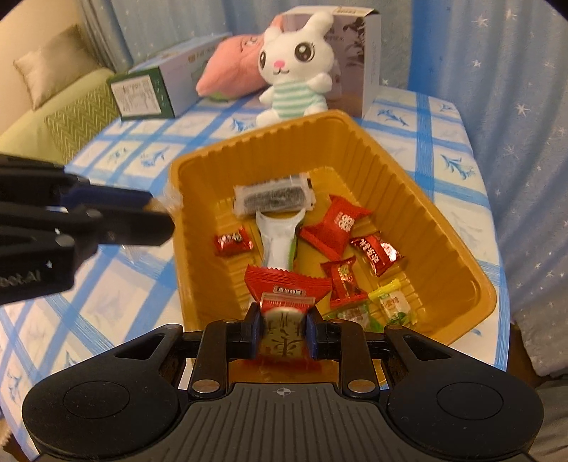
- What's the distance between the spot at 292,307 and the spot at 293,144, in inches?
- It's about 8.9 inches.
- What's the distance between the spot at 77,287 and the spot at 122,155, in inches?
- It's about 10.9 inches.
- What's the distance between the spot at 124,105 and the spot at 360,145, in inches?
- It's about 21.7 inches.
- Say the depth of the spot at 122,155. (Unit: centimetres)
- I'd estimate 42.4 centimetres.
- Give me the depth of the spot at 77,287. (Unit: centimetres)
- Roughly 27.2 centimetres.
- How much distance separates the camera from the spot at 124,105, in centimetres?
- 47.7 centimetres from the camera.
